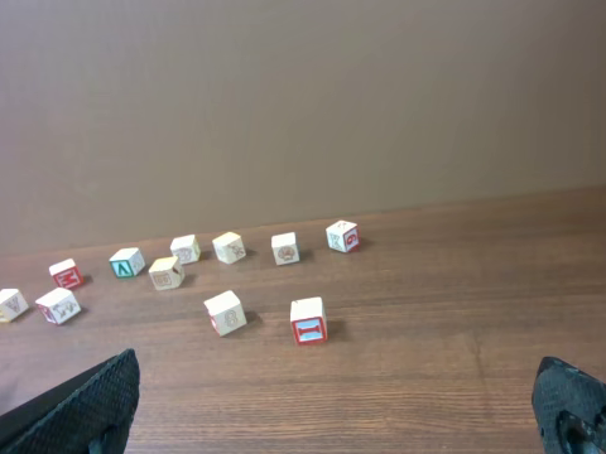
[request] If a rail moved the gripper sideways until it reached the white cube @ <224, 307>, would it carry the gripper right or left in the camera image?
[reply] left
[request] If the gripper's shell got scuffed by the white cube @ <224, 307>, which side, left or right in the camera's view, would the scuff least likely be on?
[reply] right
